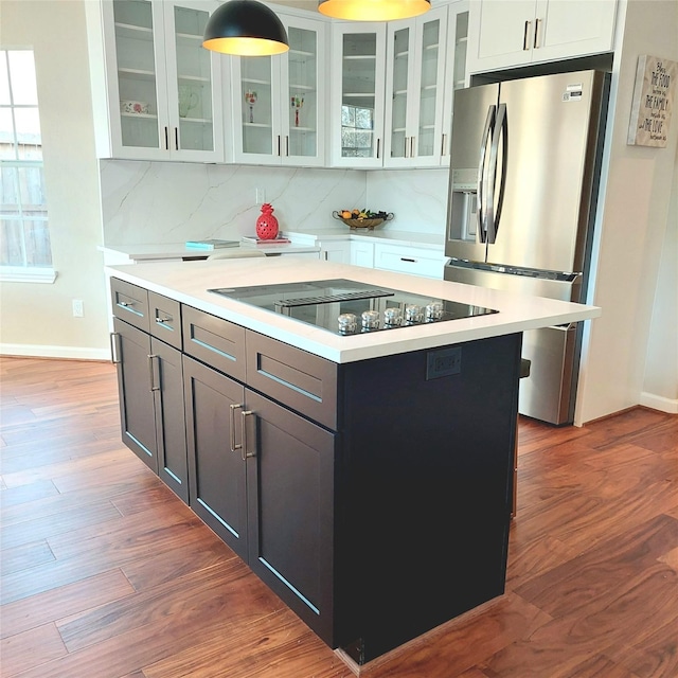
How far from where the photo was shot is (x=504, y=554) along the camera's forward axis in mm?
1965

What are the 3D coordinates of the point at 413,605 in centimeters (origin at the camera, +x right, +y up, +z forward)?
(21, -74, 176)

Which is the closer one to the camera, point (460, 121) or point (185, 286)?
point (185, 286)

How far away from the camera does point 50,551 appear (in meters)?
2.24

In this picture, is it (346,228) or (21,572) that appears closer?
(21,572)

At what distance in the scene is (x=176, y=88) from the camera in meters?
4.03

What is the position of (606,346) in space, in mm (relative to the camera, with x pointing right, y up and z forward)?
(1460, -43, 3453)

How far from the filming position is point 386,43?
177 inches

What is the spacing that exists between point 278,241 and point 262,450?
3019 millimetres

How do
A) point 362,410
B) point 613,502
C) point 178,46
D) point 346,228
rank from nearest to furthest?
point 362,410
point 613,502
point 178,46
point 346,228

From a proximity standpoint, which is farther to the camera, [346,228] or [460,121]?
[346,228]

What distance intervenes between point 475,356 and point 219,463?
0.90m

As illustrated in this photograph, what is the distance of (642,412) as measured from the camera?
3721mm

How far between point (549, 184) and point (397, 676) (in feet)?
7.93

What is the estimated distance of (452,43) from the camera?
407 cm

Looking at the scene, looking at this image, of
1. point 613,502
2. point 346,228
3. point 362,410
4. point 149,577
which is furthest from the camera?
point 346,228

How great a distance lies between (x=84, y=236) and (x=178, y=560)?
9.67 feet

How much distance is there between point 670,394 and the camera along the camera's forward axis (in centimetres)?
368

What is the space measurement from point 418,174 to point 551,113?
6.03 feet

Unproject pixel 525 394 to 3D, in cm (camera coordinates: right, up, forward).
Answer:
(104, -31, 352)

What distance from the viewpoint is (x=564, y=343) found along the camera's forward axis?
331cm

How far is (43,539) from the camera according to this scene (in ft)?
7.57

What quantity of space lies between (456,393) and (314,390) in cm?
42
